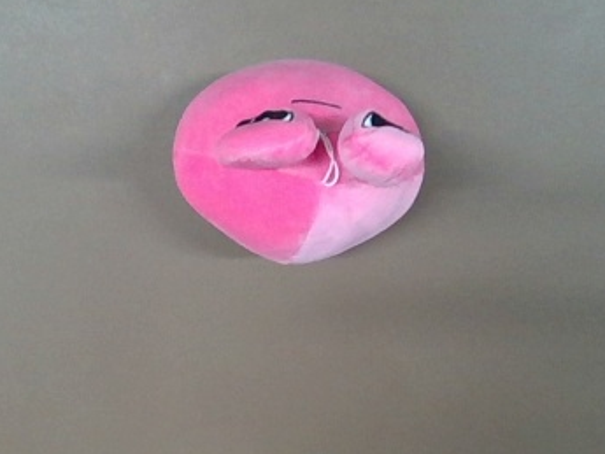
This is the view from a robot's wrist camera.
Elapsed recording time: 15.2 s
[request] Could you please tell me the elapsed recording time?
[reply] 15.2 s
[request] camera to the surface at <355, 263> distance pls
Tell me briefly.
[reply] 23.6 inches or so.
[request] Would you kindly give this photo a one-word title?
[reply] Plushie
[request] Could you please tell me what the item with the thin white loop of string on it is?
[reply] It is a pink plush toy.
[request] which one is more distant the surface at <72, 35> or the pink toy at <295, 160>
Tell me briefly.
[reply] The surface at <72, 35>, I'd say.
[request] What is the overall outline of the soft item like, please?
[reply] Rounded, tapering to a blunt point
